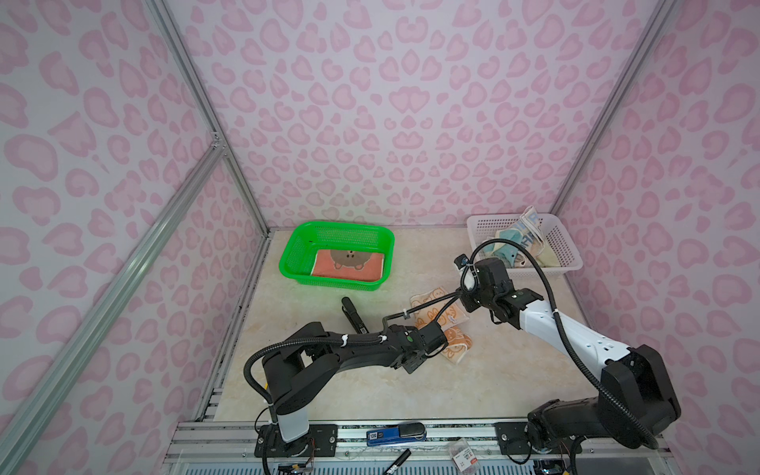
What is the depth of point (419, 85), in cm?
86.1
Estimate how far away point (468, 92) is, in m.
0.875
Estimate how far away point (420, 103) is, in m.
0.897
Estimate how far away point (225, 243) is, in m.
1.014
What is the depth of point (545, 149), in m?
1.002
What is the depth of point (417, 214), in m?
1.224
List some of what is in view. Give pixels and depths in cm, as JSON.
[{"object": "blue stapler", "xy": [403, 431], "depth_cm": 71.7}, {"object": "aluminium frame rail", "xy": [220, 149], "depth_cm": 91.5}, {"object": "front aluminium base rail", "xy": [466, 444], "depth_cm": 72.9}]
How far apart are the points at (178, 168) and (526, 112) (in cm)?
101.7
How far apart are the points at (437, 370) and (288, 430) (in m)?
0.434
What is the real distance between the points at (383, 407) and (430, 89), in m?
0.914
